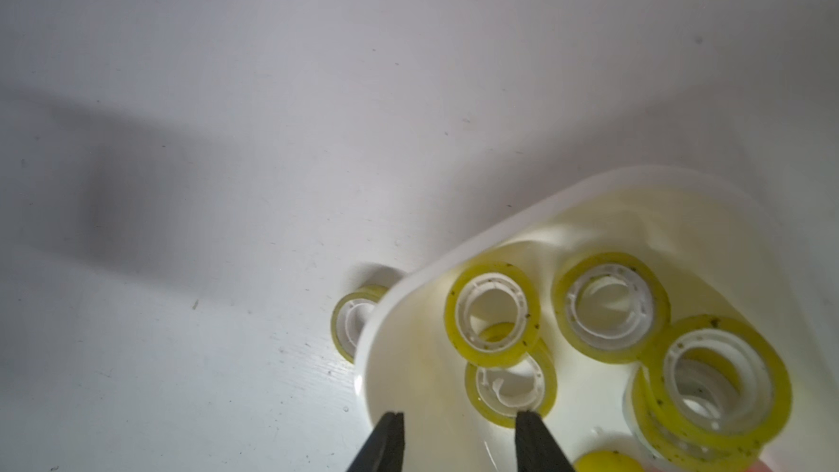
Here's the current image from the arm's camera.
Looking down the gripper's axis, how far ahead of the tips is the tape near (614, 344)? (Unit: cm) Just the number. 4.6
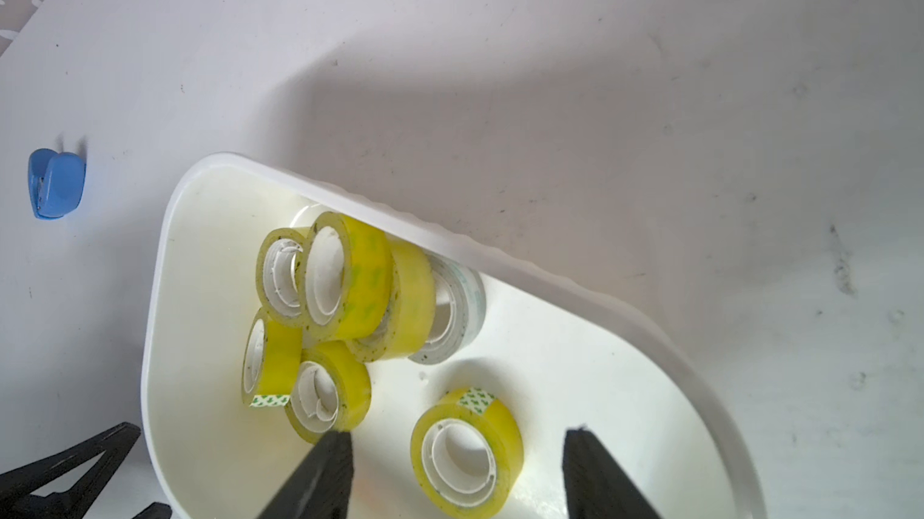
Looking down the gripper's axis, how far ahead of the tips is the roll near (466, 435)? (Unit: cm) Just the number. 6.3
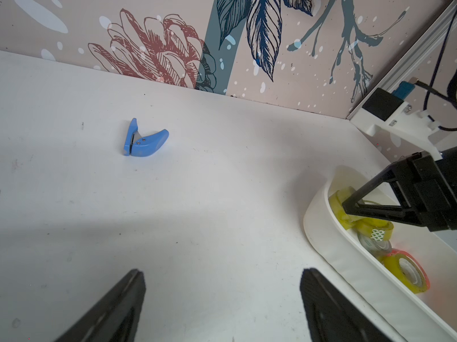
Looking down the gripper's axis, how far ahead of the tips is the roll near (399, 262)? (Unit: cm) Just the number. 13.3
